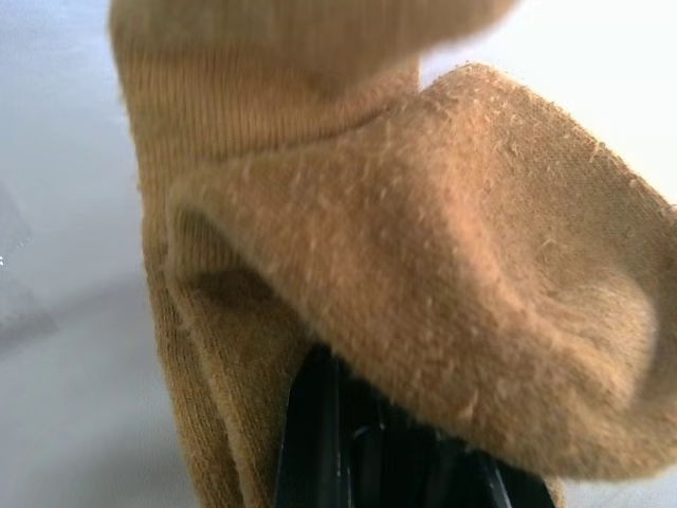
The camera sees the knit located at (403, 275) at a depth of 0.056 meters.
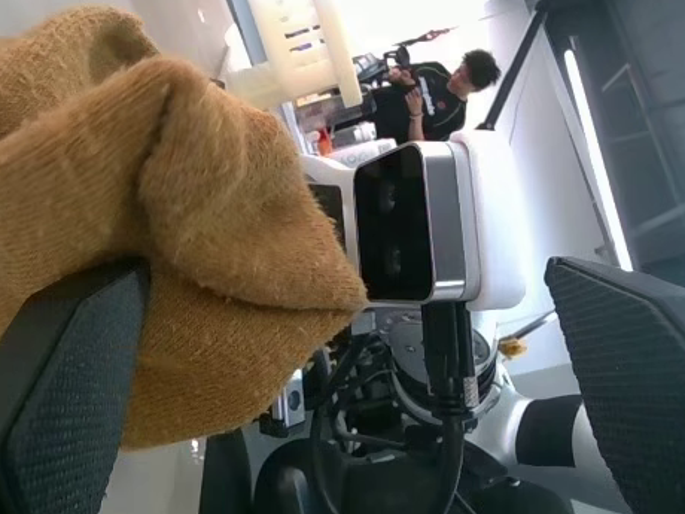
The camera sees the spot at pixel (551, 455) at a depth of 0.370 meters.
